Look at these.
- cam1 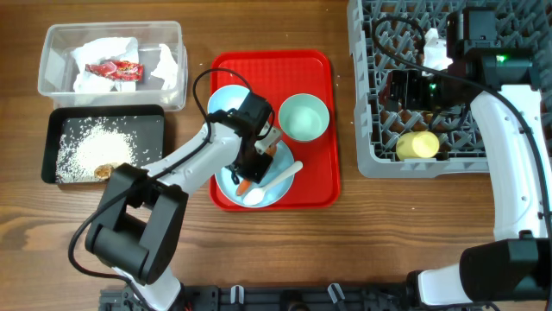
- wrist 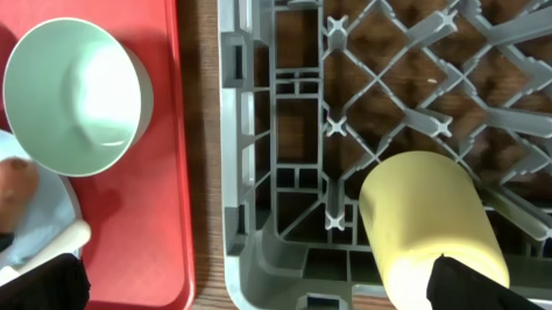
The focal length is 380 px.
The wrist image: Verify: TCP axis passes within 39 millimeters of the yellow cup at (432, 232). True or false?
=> false
